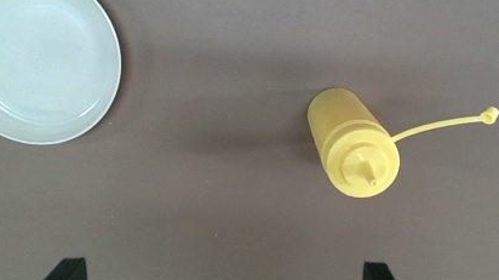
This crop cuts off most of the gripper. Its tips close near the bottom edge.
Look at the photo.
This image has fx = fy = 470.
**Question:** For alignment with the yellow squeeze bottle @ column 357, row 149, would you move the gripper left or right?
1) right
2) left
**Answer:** 1

